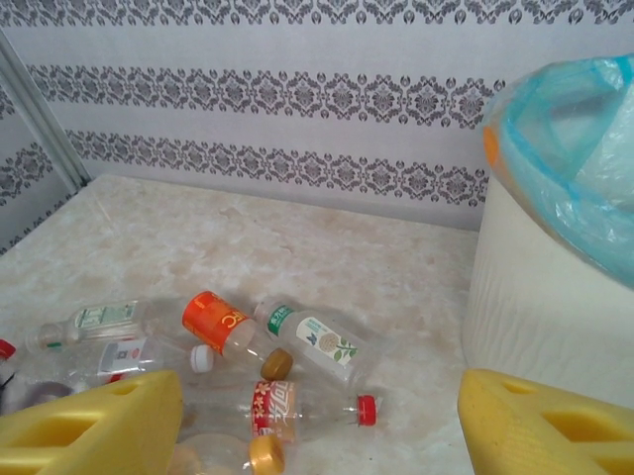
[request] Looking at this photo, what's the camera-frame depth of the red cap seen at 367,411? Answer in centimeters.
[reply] 40.3
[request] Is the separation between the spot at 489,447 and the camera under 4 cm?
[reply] no
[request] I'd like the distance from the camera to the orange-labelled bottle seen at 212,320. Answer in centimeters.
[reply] 48.3
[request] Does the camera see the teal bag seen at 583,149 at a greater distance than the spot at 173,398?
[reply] yes
